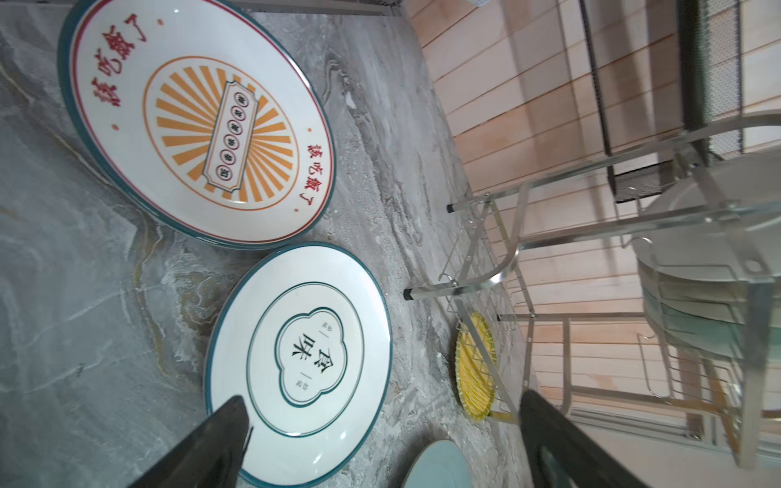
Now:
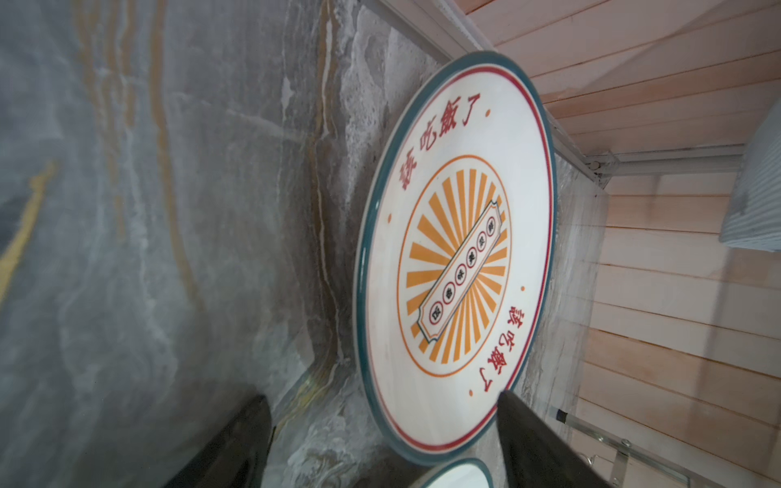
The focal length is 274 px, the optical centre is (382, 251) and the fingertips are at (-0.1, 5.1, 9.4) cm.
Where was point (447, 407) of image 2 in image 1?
[278, 222]
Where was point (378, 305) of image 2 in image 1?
[155, 184]
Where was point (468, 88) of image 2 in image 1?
[115, 15]
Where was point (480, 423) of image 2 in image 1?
[310, 221]
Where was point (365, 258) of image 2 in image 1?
[109, 161]
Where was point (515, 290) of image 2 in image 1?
[304, 134]
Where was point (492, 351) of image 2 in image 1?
[306, 180]
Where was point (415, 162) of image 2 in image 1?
[113, 85]
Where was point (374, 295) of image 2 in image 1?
[142, 179]
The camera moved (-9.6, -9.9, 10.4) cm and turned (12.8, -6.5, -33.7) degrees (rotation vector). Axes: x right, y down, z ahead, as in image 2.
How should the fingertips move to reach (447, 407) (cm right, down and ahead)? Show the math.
In image 1: (278, 222)
Lens distortion: small
With the camera's turn undone = (278, 222) rotated by (-12.8, 6.5, 33.7) degrees = (327, 238)
Parallax in y = 238 − 407 = -169 px
Pixels from centre = 238 − 251 = -13 px
Depth = (focal length × move down − pixels from centre × move ahead) / parallax = (274 × (-9.9) − (-13) × 10.4) / (-169) = (-2712.6 − (-135.2)) / (-169) = -2577.4 / (-169) = 15.3 cm
Right of the camera ≈ 3.6 cm
Down from the camera ≈ 8.1 cm
From the fingertips = (right, down, depth) − fingertips = (3.6, 8.1, 15.3) − (-0.1, 5.1, 9.4) = (3.7, 3.0, 5.9) cm
Between the fingers? no
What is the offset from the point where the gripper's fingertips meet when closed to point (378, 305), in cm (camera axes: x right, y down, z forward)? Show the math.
In image 1: (155, 184)
Lens distortion: small
With the camera's turn undone = (155, 184) rotated by (-12.8, 6.5, 33.7) degrees = (262, 156)
Parallax in y = 156 − 305 = -149 px
Pixels from centre = 156 − 251 = -95 px
Depth = (focal length × move down − pixels from centre × move ahead) / parallax = (274 × (-9.9) − (-95) × 10.4) / (-149) = (-2712.6 − (-988)) / (-149) = -1724.6 / (-149) = 11.6 cm
Right of the camera ≈ -0.2 cm
Down from the camera ≈ 2.1 cm
From the fingertips = (right, down, depth) − fingertips = (-0.2, 2.1, 11.6) − (-0.1, 5.1, 9.4) = (-0.1, -3.0, 2.2) cm
Between the fingers? no
